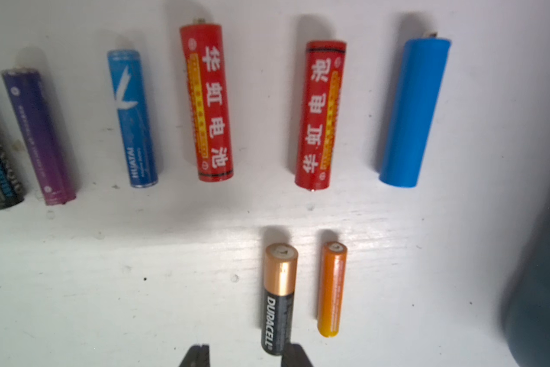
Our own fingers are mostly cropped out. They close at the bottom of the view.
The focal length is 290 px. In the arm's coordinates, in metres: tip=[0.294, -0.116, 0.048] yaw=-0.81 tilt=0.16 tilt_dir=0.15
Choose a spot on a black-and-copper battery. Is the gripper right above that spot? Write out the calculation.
Black-and-copper battery: pixel (279, 297)
Spot straight below the gripper: (241, 280)
Error right in the picture ≈ 0.015 m
Error up in the picture ≈ 0.000 m
Picture right, in the arm's axes = (cos(yaw), sin(yaw)) = (cos(-0.81), sin(-0.81)) = (0.689, -0.724)
Picture up, in the arm's axes = (-sin(yaw), cos(yaw)) = (0.724, 0.689)
Move = error right × picture right + error up × picture up = 0.015 × (0.689, -0.724) + 0.000 × (0.724, 0.689) = (0.010, -0.011) m
Goal = tip + move = (0.294, -0.116) + (0.010, -0.011) = (0.304, -0.127) m
Length of the move = √(0.010² + (-0.011)²) = 0.015 m
Lined up (within 0.02 m)? 0.015 < 0.02, so yes
